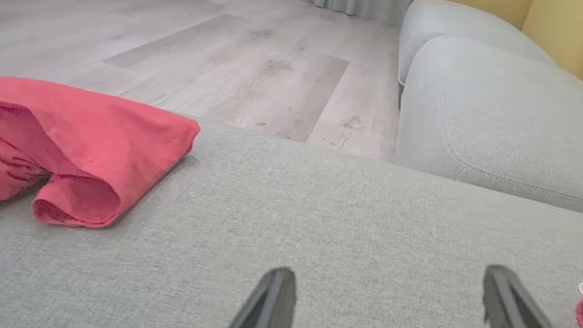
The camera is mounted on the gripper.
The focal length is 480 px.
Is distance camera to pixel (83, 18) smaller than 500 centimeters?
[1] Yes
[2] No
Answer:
1
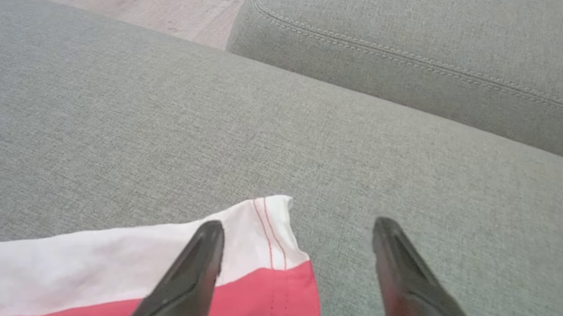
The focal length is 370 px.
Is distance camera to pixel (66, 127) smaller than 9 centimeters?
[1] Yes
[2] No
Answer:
2
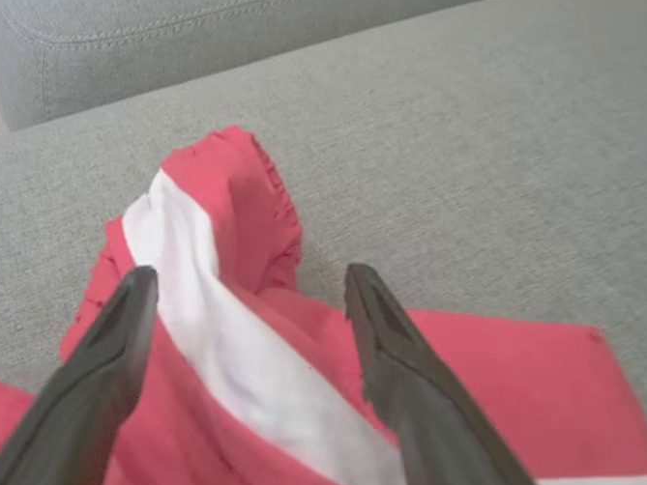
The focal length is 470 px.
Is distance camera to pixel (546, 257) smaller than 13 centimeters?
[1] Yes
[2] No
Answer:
2
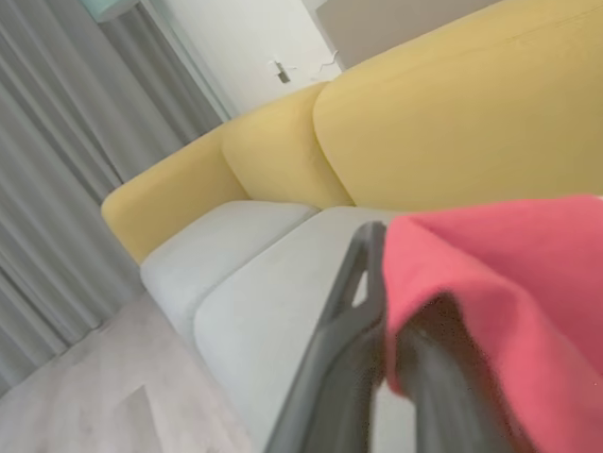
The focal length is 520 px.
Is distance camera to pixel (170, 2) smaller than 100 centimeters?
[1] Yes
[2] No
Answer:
2
